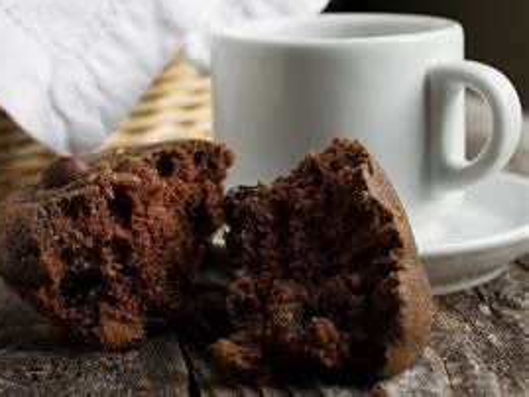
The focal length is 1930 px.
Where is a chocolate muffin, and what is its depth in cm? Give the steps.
Pixel: (111, 238)
Edges: (12, 287), (231, 162)
Size in the image = sqrt((231 - 12)^2 + (287 - 162)^2) = 252 px
True size ≈ 6.6 cm
Distance from the camera = focal length * true size / size in the image = 1930 * 6.6 / 252 = 50.5 cm
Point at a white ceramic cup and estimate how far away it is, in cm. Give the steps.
Pixel: (362, 101)
Edges: (213, 73), (520, 128)
Size in the image = sqrt((520 - 213)^2 + (128 - 73)^2) = 312 px
True size ≈ 8.8 cm
Distance from the camera = focal length * true size / size in the image = 1930 * 8.8 / 312 = 54.4 cm
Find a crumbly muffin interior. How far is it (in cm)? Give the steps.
Pixel: (311, 270)
Edges: (295, 372), (335, 142)
Size in the image = sqrt((335 - 295)^2 + (372 - 142)^2) = 233 px
True size ≈ 5.9 cm
Distance from the camera = focal length * true size / size in the image = 1930 * 5.9 / 233 = 48.9 cm
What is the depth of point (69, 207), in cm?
50.2
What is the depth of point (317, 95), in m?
0.541
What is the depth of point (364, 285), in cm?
47.9
